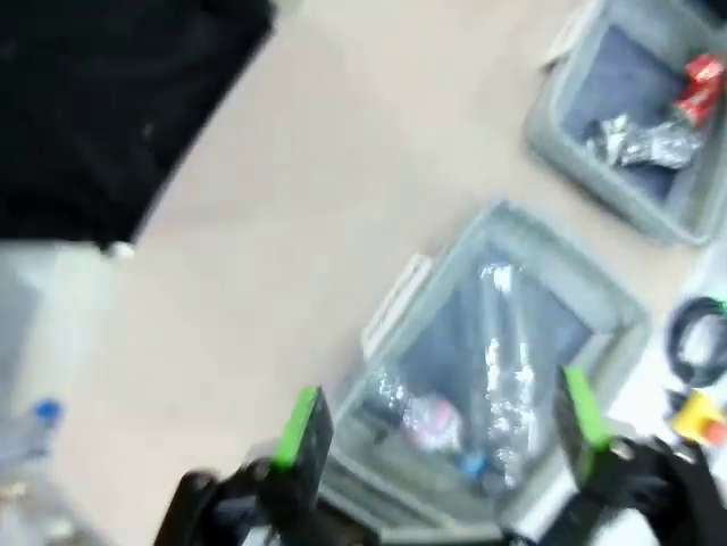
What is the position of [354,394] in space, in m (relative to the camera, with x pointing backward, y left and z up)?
(-0.339, 0.007, -0.097)

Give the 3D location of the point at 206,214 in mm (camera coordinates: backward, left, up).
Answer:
(-467, 189, 78)

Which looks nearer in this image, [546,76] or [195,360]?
[546,76]

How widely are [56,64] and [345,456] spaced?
0.47 m

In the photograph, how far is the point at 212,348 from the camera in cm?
46.8

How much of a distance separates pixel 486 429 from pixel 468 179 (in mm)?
275

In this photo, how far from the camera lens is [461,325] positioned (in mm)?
424

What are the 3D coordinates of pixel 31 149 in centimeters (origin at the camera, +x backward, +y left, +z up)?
(-31.1, 34.5, 13.5)

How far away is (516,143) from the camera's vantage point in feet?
1.38

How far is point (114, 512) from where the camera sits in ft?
1.62

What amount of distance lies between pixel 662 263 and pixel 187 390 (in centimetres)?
60.1

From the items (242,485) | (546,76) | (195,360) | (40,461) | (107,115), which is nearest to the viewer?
(242,485)

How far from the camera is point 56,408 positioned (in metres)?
0.52

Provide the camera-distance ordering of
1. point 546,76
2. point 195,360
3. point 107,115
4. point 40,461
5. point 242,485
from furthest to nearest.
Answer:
point 40,461 → point 195,360 → point 546,76 → point 107,115 → point 242,485

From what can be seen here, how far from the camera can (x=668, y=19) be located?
33.4 centimetres

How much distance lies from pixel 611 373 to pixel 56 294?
0.75 meters

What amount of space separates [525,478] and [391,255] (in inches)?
10.99

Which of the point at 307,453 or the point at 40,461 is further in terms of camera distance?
the point at 40,461

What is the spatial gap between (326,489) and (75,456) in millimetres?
446

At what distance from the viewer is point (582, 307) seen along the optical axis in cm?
39.5

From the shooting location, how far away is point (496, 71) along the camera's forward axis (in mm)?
418

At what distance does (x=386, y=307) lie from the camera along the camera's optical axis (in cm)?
41.5

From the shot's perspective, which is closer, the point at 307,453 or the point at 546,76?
the point at 307,453
